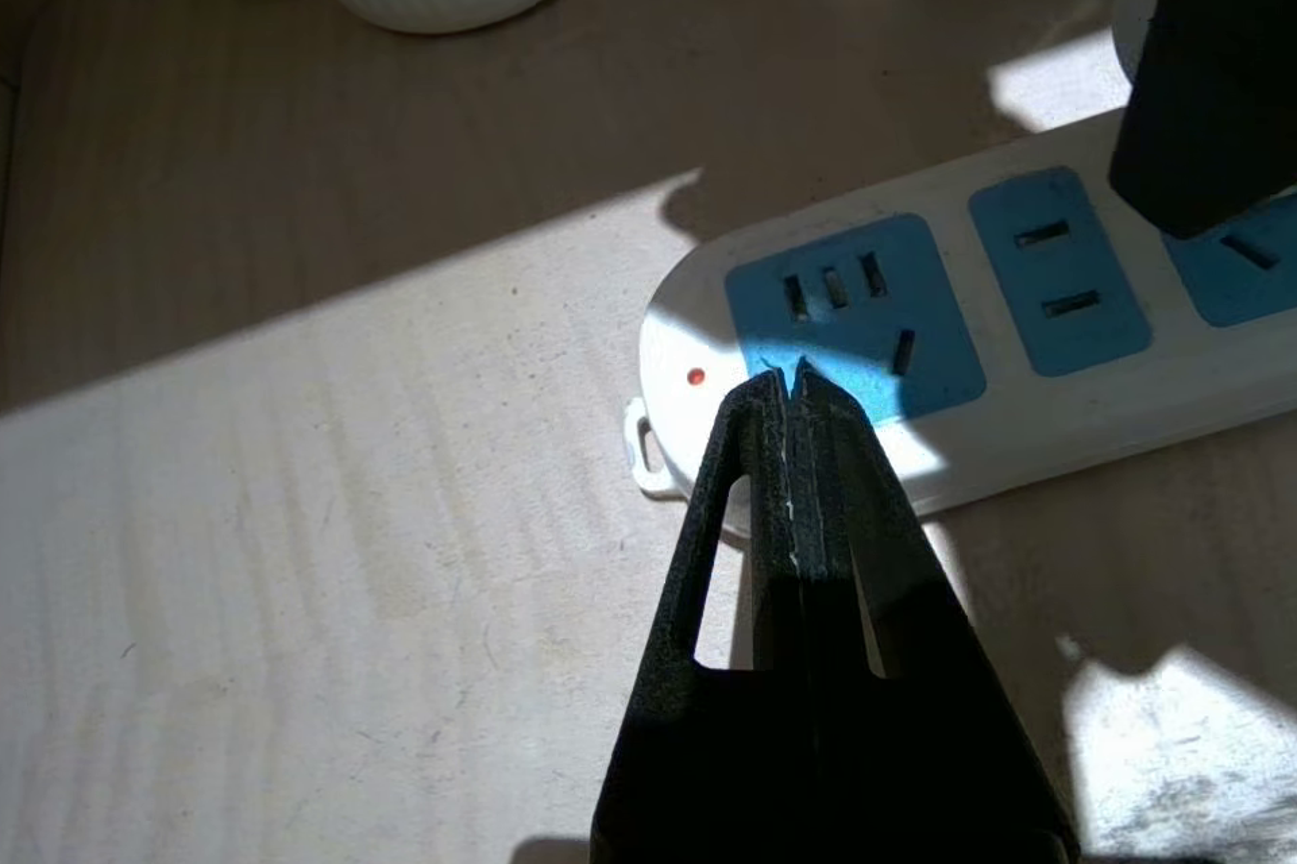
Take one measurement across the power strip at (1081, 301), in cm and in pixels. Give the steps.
True size ≈ 5.4 cm
Endpoints: (1035, 135), (1124, 456)
Apparent size = √((1124 − 1035)² + (456 − 135)²) = 333 px
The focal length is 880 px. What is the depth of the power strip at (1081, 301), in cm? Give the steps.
Distance = focal length × true size / apparent size = 880 × 5.4 / 333 = 14.3 cm
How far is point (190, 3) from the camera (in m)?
0.252
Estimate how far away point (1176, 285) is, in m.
0.131
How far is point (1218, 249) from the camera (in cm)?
13.0
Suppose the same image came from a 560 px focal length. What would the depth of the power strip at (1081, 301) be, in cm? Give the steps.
Distance = focal length × true size / apparent size = 560 × 5.4 / 333 = 9.1 cm
